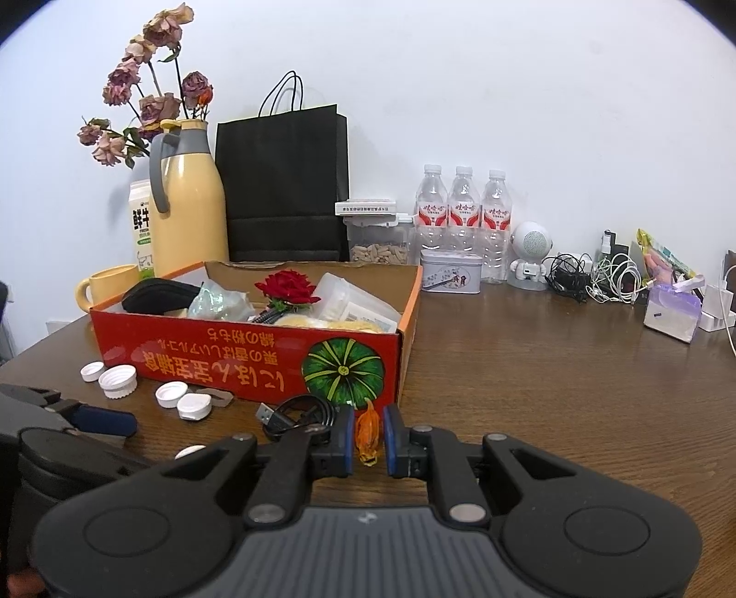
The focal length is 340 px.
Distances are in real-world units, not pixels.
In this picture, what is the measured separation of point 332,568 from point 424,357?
1.010 ft

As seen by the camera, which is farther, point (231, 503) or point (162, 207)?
point (162, 207)

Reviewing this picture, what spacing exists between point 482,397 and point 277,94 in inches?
27.67

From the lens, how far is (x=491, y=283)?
63.7 centimetres

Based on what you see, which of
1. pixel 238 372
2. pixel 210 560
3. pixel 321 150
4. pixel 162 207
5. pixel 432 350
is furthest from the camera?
pixel 321 150

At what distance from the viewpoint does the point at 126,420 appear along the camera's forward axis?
0.660 ft

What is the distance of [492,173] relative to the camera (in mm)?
579

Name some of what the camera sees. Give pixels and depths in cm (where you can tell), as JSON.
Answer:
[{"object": "black paper bag", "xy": [283, 183], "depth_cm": 55.8}, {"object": "yellow thermos", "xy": [186, 207], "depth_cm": 44.8}, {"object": "white robot toy", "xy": [528, 255], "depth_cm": 60.4}, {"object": "coiled black USB cable", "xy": [299, 414]}, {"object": "tissue pack", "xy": [671, 313]}, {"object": "red cardboard box", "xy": [243, 363], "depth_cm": 24.8}]

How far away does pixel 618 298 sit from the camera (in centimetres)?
55.6

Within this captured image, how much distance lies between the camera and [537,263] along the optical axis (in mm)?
612

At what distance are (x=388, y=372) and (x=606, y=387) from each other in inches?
9.08

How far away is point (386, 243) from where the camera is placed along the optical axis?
0.564 m

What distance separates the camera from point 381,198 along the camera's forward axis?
65.4 cm

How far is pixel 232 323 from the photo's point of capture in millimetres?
234

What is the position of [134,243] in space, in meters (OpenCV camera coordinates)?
(-0.465, -0.177, 0.546)

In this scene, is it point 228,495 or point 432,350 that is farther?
point 432,350

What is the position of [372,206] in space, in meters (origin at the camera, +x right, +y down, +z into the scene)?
(0.006, -0.198, 0.513)

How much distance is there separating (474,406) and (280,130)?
21.80 inches
